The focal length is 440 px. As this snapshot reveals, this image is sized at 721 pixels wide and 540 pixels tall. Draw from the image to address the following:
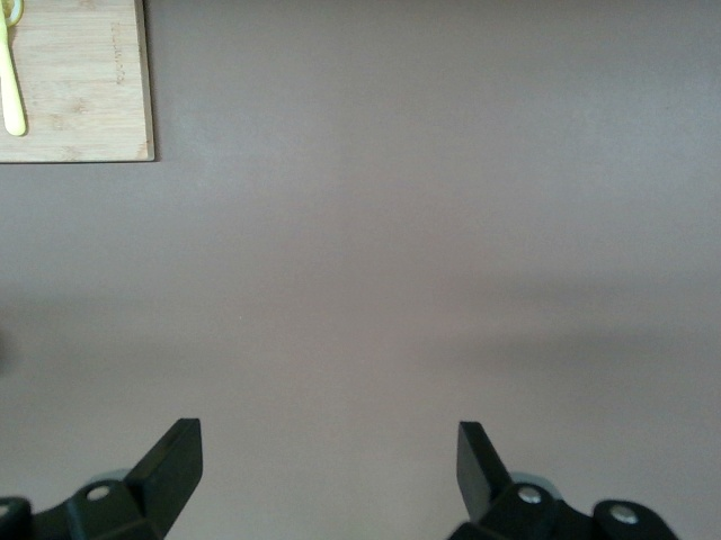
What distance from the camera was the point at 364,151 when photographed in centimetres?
53.2

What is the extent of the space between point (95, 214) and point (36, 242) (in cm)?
9.2

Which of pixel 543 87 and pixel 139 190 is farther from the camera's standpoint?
pixel 139 190

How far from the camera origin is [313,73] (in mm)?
519

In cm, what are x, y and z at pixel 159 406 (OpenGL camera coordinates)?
(-28.5, -18.9, -60.6)

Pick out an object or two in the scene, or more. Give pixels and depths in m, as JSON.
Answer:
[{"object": "board", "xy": [79, 91], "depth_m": 0.523}]

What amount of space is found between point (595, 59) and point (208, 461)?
28.48 inches

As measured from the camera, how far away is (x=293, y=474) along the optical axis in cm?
61.5

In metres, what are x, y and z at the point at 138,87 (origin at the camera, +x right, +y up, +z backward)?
(-0.271, 0.222, -0.519)

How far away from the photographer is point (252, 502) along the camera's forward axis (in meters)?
0.627

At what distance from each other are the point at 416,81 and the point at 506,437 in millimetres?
477

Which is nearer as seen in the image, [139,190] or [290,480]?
[139,190]

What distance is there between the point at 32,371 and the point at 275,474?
0.370 metres

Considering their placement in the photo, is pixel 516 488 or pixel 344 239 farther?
pixel 344 239

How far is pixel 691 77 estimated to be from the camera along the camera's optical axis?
50.1cm

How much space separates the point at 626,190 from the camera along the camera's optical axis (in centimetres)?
52.6

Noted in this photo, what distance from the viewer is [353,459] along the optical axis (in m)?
0.607

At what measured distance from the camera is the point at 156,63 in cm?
52.6
